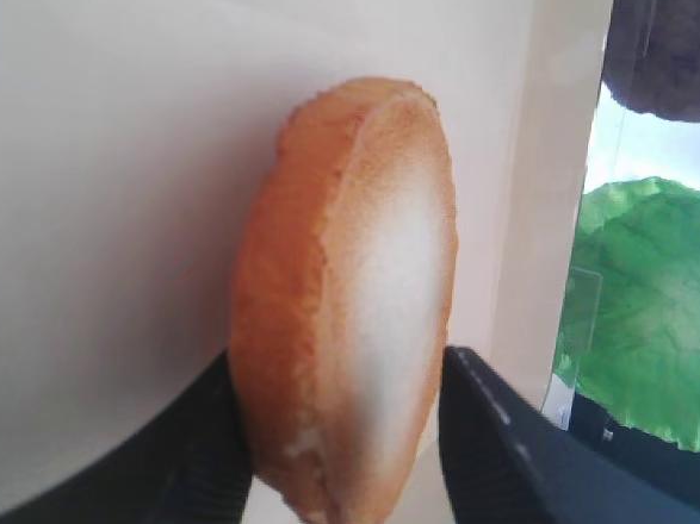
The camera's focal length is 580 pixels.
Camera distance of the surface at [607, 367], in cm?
about 28.3 centimetres
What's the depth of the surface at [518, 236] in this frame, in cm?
about 23.3 centimetres
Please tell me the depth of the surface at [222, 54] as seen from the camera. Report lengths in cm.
about 11.2 centimetres
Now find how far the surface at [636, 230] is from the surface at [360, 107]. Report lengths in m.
about 0.201 metres
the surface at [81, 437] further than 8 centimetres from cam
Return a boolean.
true
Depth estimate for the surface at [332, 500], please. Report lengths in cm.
about 10.1 centimetres
